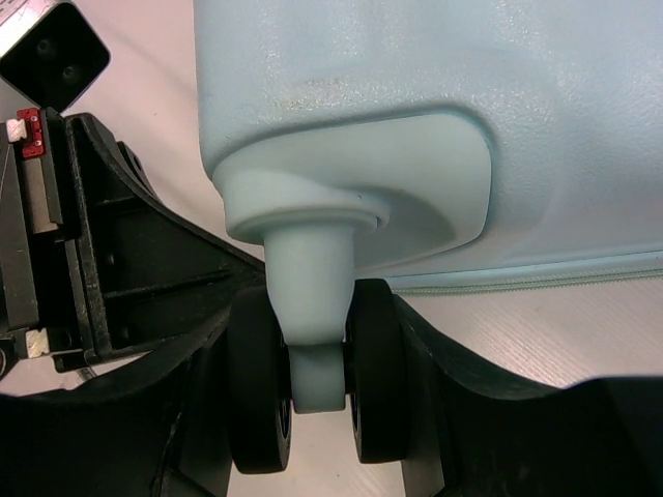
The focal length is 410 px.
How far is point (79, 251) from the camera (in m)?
0.155
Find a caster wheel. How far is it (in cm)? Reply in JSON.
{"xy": [259, 393], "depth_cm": 8.6}
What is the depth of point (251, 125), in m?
0.093
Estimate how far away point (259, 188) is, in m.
0.098
